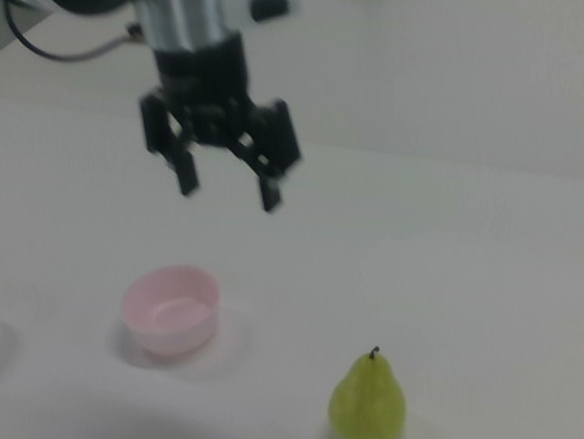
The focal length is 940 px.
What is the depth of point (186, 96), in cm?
75.8
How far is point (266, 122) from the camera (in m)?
0.758
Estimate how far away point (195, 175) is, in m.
0.872
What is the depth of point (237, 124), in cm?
78.0
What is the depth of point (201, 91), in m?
0.753
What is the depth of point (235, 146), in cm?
78.6
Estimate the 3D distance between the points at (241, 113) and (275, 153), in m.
0.043
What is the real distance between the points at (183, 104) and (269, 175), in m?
0.096
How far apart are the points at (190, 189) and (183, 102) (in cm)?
12.8
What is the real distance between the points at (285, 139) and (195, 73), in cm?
9.4
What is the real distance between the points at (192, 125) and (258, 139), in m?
0.058
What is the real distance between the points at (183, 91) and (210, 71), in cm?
2.9
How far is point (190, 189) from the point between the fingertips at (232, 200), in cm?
4.4
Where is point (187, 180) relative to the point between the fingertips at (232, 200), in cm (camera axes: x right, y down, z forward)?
-4.1, -1.8, 1.2
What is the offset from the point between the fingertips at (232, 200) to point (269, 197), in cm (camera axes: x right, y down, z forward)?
3.2, -0.4, -4.1
